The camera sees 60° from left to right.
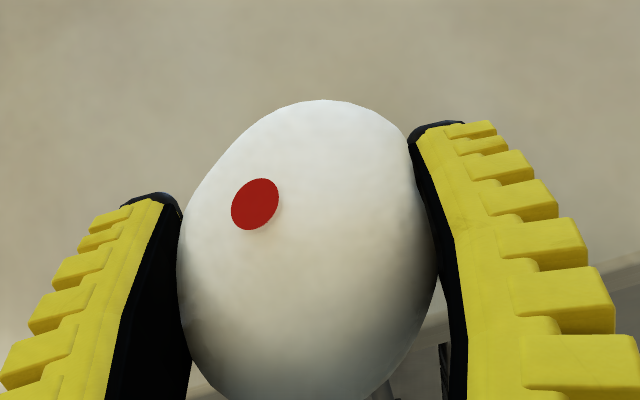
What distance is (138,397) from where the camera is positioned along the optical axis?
0.299 ft

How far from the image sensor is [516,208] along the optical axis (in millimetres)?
94

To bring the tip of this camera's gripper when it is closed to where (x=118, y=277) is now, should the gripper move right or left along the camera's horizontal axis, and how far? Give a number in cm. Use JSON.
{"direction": "left", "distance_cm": 3.5}

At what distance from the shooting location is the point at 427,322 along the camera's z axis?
196mm

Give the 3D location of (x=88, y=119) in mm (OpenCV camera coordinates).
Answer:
(-113, -39, 273)

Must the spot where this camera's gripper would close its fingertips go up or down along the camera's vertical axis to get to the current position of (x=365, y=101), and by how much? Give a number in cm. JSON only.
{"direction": "up", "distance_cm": 4.7}

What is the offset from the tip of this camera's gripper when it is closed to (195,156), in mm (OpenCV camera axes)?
(-51, -24, 109)

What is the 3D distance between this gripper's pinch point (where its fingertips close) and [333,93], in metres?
0.122

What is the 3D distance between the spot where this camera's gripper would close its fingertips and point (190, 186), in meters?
0.115

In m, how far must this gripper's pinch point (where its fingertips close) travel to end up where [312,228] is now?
0.032

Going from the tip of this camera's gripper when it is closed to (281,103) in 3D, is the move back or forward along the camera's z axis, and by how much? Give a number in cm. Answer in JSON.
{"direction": "forward", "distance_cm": 11.3}

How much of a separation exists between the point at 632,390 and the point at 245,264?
0.234 ft

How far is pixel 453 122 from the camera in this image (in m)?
0.131

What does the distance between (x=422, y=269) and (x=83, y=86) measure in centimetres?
23.5

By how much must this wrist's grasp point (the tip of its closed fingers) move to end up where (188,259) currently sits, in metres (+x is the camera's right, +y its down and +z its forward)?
(-0.024, 0.009, -0.017)

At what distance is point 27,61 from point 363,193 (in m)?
0.264

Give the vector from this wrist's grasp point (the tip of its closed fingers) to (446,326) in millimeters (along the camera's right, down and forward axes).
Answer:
(50, 41, 60)

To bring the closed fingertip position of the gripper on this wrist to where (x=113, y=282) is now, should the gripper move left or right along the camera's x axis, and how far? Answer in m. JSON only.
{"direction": "left", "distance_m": 0.035}

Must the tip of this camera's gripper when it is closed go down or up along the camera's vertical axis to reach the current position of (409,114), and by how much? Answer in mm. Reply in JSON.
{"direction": "up", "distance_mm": 41}

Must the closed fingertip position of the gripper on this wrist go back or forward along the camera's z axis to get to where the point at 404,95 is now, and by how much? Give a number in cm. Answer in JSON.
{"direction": "forward", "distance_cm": 10.1}
